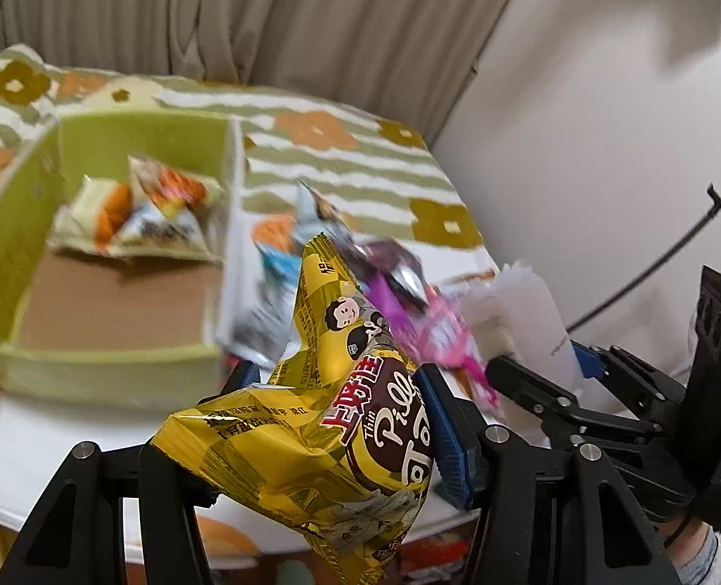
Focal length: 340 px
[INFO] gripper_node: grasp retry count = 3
[request] Camera-to-green open box at pixel column 82, row 278 range (meters)?
[reply] 0.283
[request] distance from camera to the spot at pixel column 178, row 213 (meters)?
[reply] 0.305
[request] I need the actual distance from the green open box at pixel column 82, row 278 to the spot at pixel column 602, row 124, not the on-screen one. Give it in meters.
[reply] 1.208
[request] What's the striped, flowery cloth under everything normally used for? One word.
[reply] Covering
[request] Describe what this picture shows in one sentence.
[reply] A gripper holds a yellow snack bag above a table with a flowered cloth, with a green bin holding a few packets on the left, a pile of shiny packets behind, and another black gripper on the right.
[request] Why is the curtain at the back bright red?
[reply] It isn't red, it's beige-brown.
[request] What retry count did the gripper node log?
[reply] 3 retries
